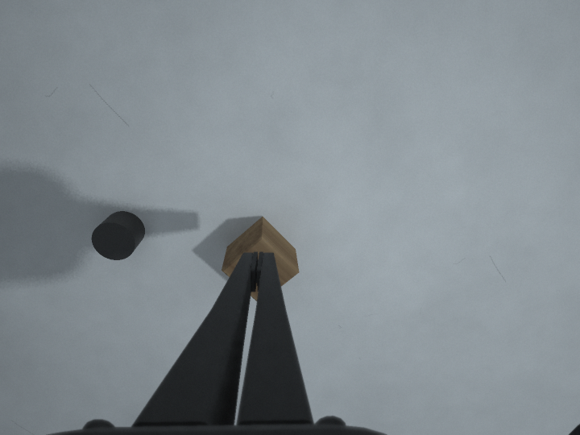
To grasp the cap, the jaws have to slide left.
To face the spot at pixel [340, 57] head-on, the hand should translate 3.8 centimeters right and 8.2 centimeters up.
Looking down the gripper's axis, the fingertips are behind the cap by 3.5 centimeters.
